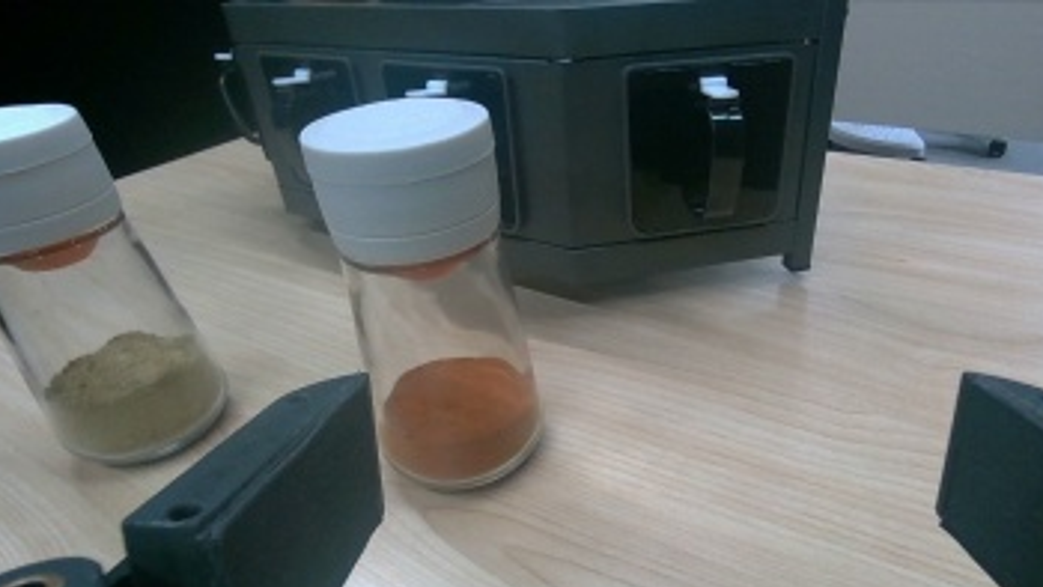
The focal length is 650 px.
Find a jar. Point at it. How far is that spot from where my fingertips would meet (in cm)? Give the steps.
Where the fingertips would meet: pixel (655, 395), depth ≈ 11.2 cm
Jar: pixel (400, 153), depth ≈ 19.5 cm
Forward = object depth - fingertip depth = 19.5 - 11.2 = 8.3 cm
Right of the fingertips ≈ -7.0 cm
Down from the fingertips ≈ -6.8 cm
Total distance = √(forward² + right² + down²) = √(8.3² + (-7.0)² + (-6.8)²) = 12.8 cm
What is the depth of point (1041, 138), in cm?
139.5
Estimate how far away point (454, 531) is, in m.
0.251
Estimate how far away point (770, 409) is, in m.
0.305
